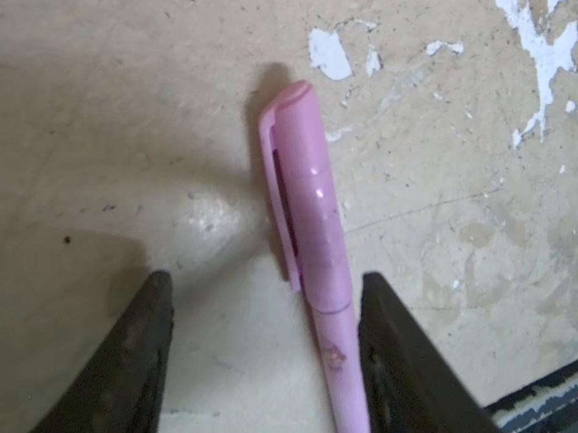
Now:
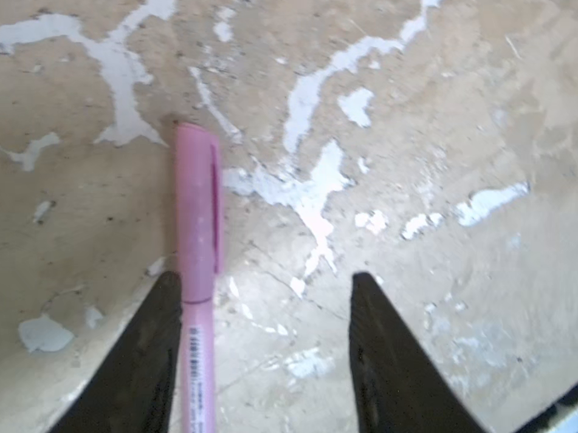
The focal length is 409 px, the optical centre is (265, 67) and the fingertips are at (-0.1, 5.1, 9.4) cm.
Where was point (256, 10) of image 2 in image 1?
out of view
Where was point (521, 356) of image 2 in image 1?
out of view
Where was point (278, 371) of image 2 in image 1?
[480, 209]
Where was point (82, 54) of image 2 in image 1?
out of view
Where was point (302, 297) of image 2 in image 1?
[516, 151]
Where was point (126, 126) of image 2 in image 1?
out of view
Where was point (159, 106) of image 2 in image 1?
out of view
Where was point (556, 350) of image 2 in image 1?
out of view
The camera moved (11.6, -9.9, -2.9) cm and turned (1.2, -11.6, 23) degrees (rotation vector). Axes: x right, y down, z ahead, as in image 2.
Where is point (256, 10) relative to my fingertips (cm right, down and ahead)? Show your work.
Match in image 1: out of view, so can't triangulate
Depth ≈ 17.0 cm
Right of the camera ≈ -0.4 cm
Down from the camera ≈ -2.2 cm
Offset = (right, down, depth) - fingertips = (-0.4, -2.2, 17.0) - (-0.1, 5.1, 9.4) = (-0.3, -7.3, 7.6) cm
Is that point where the fingertips would close? no
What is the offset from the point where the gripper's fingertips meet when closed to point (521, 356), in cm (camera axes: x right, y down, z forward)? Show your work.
Match in image 1: out of view, so can't triangulate
Depth ≈ 18.5 cm
Right of the camera ≈ 11.6 cm
Down from the camera ≈ 12.2 cm
Offset = (right, down, depth) - fingertips = (11.6, 12.2, 18.5) - (-0.1, 5.1, 9.4) = (11.7, 7.1, 9.1) cm
Is that point where the fingertips would close? no
